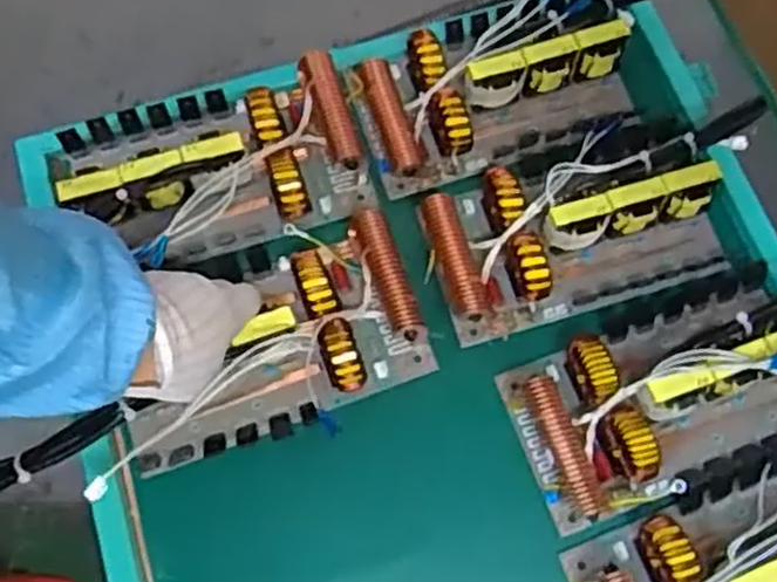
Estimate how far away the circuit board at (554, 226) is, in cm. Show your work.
Opposite edges: (430, 252), (721, 174)
True size: about 23.4 cm
Size in pixels = sqrt((721 - 430)^2 + (252 - 174)^2) = 301 px
Focal length: about 850 px
Depth = focal length * true size / size in pixels = 850 * 23.4 / 301 = 66.1 cm
